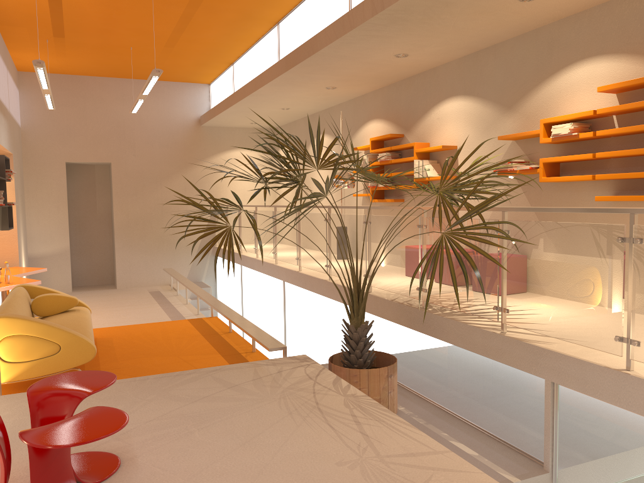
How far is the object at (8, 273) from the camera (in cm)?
722.3
